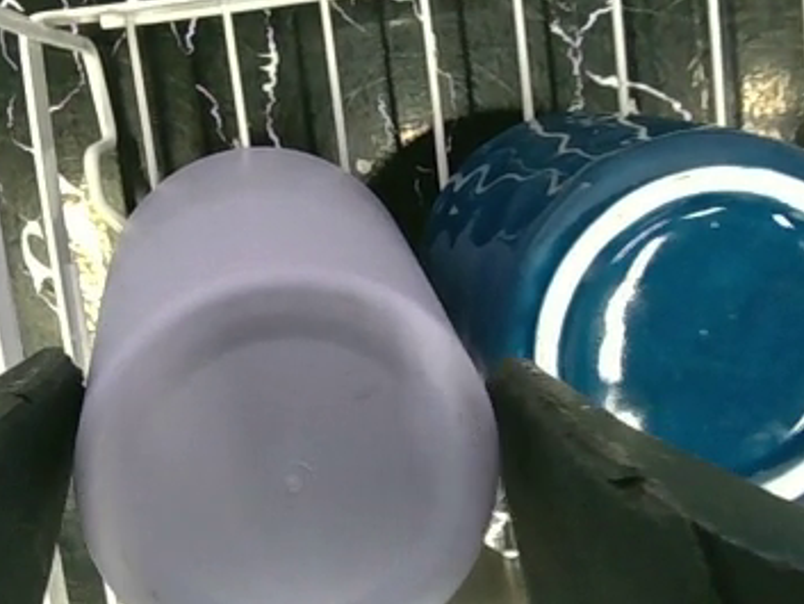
Question: Turning the picture a quarter turn clockwise, is the blue mug then above or below the lavender tumbler?
Answer: below

Question: If the gripper needs to retreat from the blue mug, does it go right or left from the camera's viewpoint?
Answer: left

